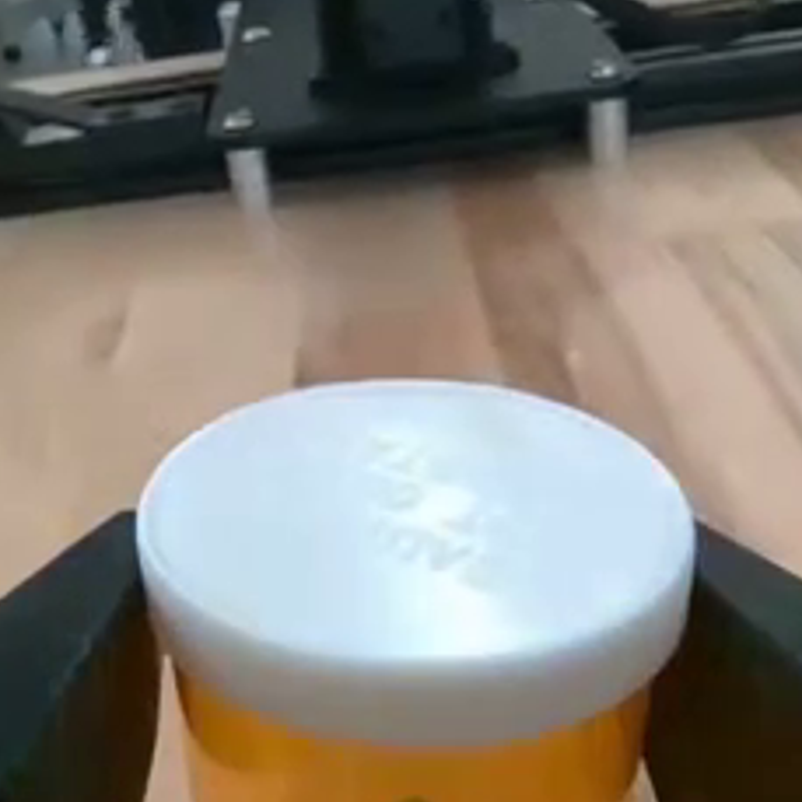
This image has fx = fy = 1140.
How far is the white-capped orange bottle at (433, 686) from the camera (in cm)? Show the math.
Physical span ≈ 3.3 cm
Edges: (180, 686), (646, 686)
Span in the image = 646 - 180 = 466 px
Distance from the camera = focal length * physical span / span in the image = 1140 * 3.3 / 466 = 8.1 cm
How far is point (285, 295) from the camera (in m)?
0.290
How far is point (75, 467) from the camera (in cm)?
23.5
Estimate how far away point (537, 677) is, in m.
0.074
